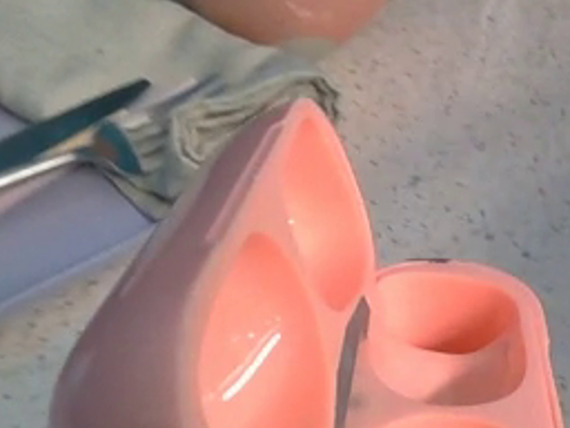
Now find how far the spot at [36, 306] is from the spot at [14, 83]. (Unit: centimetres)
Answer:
11cm
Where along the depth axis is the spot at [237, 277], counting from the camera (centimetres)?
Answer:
7cm or so.
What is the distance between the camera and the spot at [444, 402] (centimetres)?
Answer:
Maybe 8cm.
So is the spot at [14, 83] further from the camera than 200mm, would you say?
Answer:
yes
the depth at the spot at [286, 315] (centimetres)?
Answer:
Maybe 7cm.
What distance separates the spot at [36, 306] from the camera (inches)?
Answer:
Depth: 13in.
